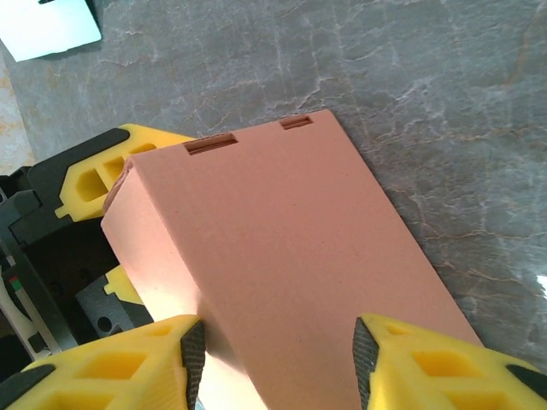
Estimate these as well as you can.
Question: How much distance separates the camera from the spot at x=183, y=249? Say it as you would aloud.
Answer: Nine centimetres

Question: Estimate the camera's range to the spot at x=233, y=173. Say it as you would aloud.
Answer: Eleven centimetres

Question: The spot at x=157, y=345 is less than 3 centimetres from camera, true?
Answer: No

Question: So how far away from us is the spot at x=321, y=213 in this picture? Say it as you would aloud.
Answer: Twelve centimetres

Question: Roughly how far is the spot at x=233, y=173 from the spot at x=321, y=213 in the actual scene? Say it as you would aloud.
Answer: Four centimetres

